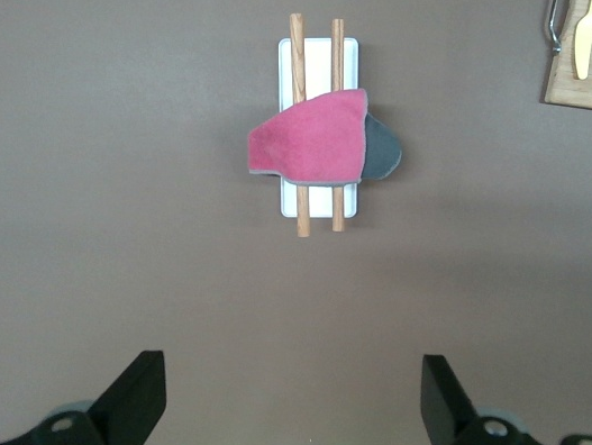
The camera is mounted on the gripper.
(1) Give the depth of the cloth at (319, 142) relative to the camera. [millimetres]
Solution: Its depth is about 469 millimetres.
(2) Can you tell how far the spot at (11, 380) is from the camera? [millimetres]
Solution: It's roughly 723 millimetres from the lens.
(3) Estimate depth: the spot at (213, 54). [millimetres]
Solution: Close to 596 millimetres.
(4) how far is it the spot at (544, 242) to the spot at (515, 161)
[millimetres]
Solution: roughly 126 millimetres
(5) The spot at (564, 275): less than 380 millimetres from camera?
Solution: No.
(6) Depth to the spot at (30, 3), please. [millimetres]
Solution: 605 millimetres.
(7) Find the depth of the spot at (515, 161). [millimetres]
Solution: The depth is 586 millimetres.
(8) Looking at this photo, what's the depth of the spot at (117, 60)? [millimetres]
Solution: 609 millimetres.
